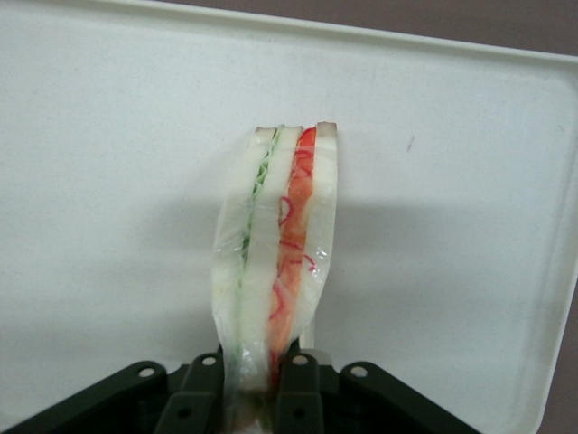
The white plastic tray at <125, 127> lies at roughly 19.1 cm from the camera.
